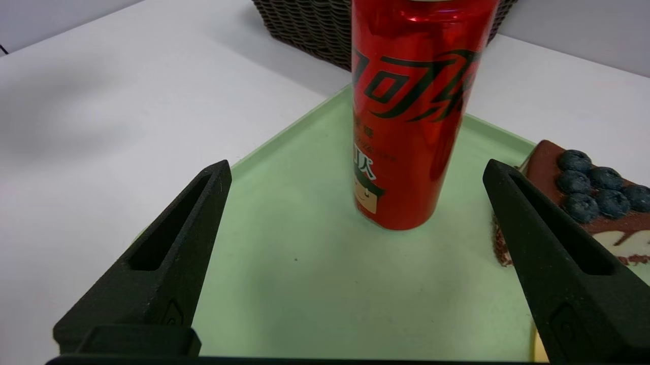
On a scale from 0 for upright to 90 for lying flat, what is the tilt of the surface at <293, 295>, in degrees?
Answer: 89
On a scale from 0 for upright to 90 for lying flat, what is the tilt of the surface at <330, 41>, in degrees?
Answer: 19
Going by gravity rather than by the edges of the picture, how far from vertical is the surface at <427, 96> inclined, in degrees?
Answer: 0
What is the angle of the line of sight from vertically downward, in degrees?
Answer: 39
